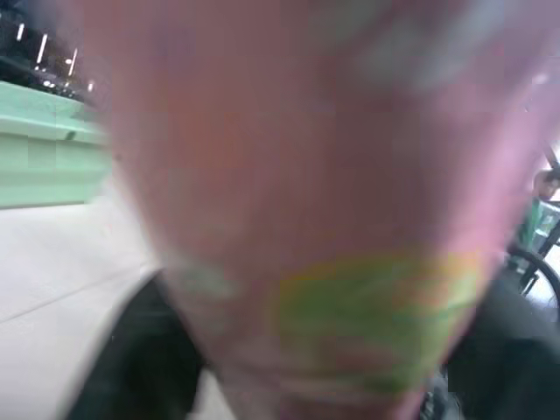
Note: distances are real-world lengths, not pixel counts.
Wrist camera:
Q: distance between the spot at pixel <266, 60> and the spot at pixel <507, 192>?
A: about 48 millimeters
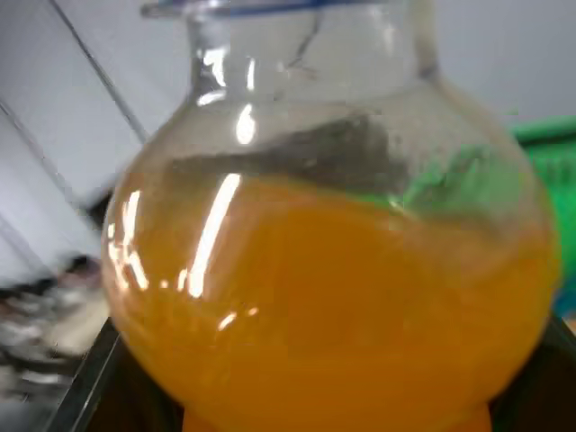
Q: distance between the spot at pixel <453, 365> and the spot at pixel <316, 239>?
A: about 42 millimeters
